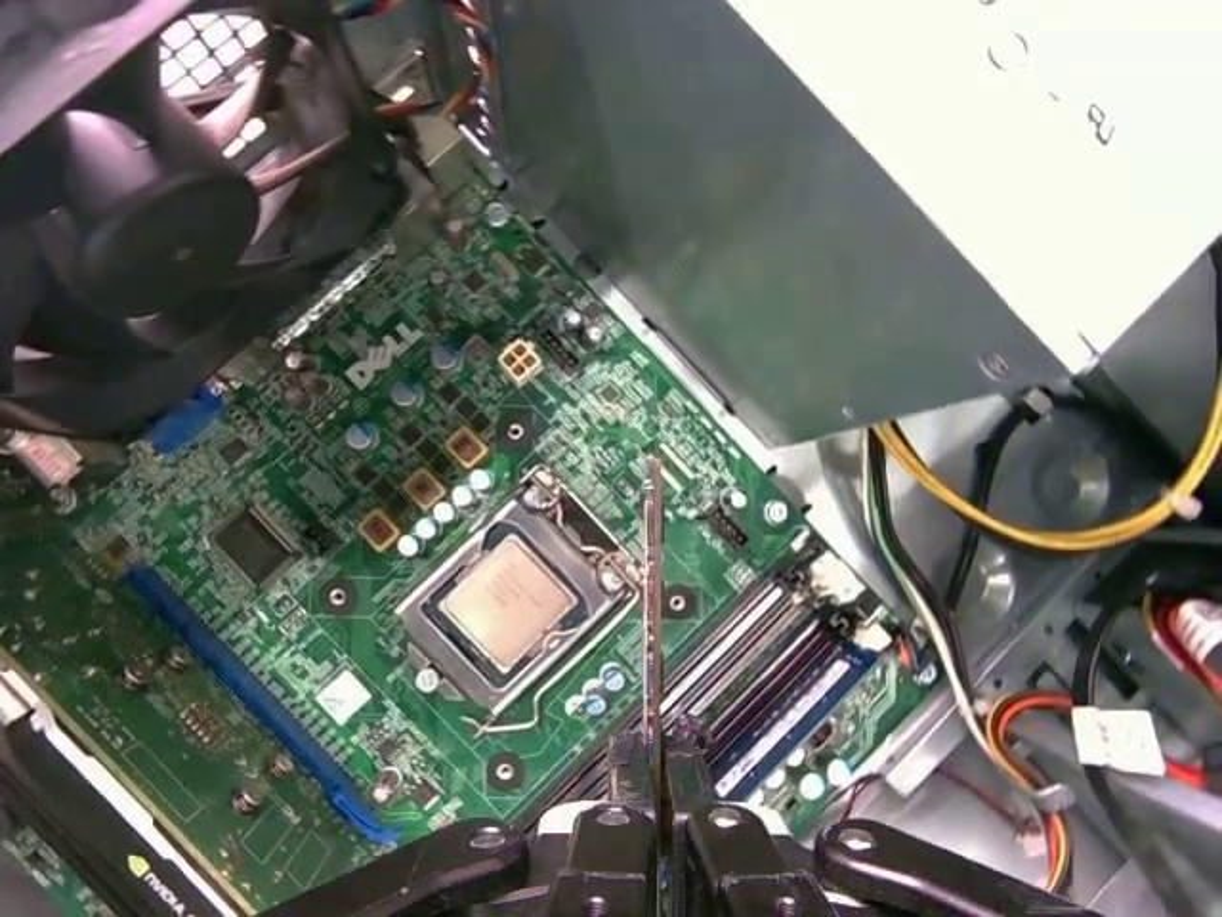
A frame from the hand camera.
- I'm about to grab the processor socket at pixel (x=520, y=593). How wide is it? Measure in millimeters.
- Approx. 46 millimeters.
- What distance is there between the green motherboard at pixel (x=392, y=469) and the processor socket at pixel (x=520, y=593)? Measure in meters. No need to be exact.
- Approx. 0.06 meters.
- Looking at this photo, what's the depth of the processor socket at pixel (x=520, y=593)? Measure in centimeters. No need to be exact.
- Approx. 23 centimeters.
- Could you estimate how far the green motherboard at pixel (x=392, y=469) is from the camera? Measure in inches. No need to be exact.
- Approx. 9 inches.
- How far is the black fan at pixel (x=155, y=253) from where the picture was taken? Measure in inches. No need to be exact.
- Approx. 5 inches.
